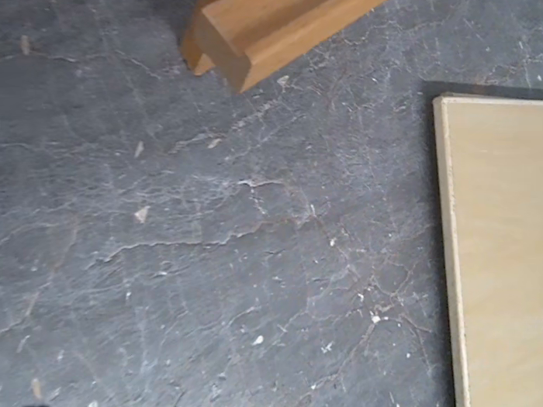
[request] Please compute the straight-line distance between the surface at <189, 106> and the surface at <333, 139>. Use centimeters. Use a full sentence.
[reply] The vector from the surface at <189, 106> to the surface at <333, 139> has a length of 7.7 cm.
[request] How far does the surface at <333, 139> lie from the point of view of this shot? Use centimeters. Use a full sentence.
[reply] The depth of the surface at <333, 139> is 25.7 cm.
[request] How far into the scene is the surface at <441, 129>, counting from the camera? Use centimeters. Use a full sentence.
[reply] Relative to the camera, the surface at <441, 129> sits at a depth of 28.1 cm.
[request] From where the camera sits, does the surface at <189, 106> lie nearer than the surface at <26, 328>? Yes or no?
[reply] No.
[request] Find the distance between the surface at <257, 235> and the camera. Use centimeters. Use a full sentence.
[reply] The image puts the surface at <257, 235> at a depth of 23.5 cm.
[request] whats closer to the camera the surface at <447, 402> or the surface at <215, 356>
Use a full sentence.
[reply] Comparing how far the surface at <447, 402> and the surface at <215, 356> are from the camera, the nearer is the surface at <215, 356>.
